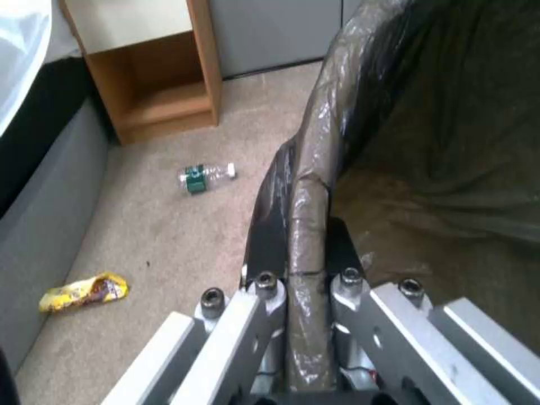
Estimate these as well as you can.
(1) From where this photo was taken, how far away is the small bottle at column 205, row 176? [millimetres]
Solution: 832 mm.
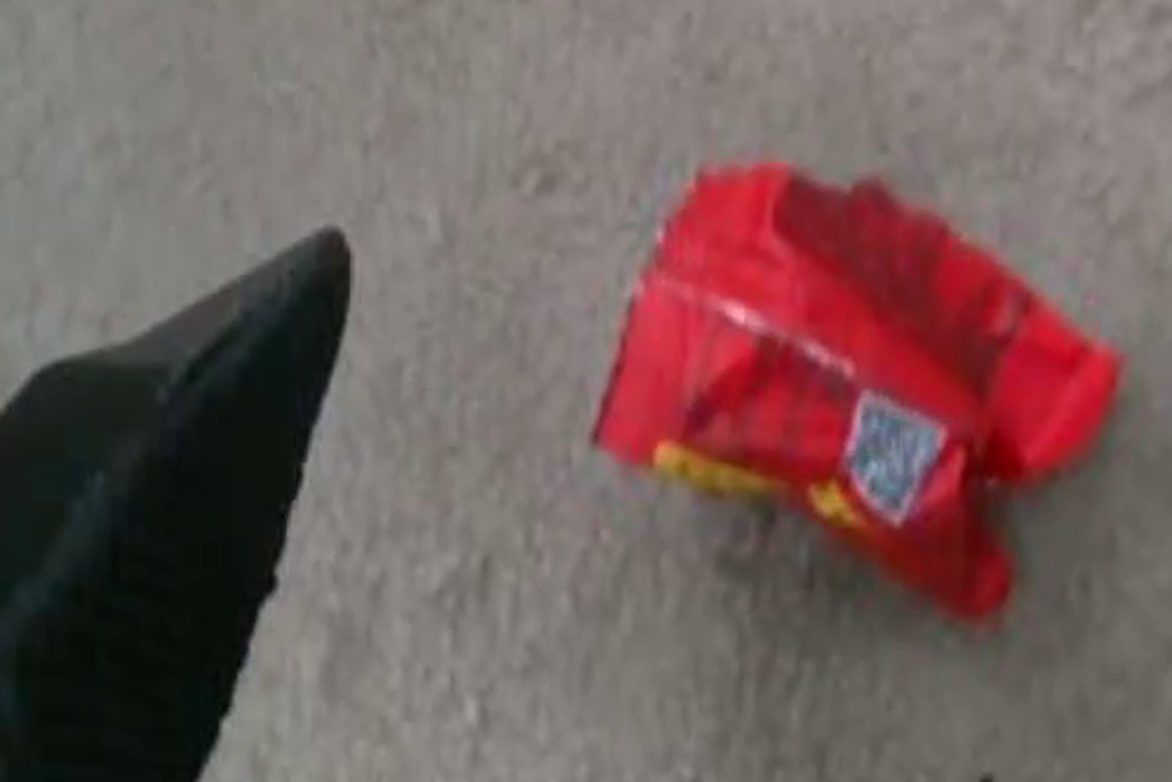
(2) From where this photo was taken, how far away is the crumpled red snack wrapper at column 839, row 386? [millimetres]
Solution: 171 mm.
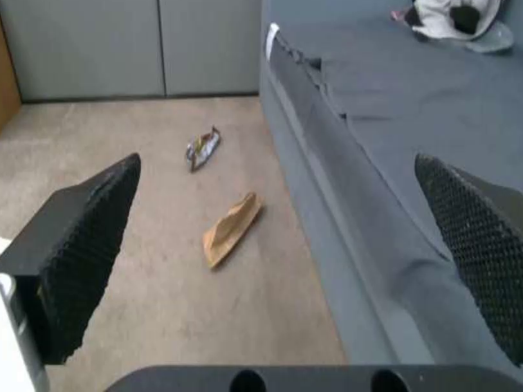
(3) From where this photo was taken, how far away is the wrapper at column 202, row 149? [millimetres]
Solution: 1035 mm.
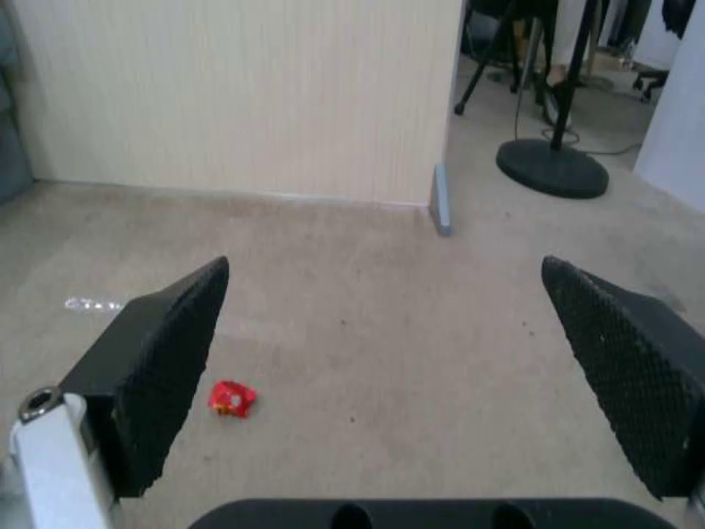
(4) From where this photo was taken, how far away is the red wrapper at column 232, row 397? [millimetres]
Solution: 565 mm.
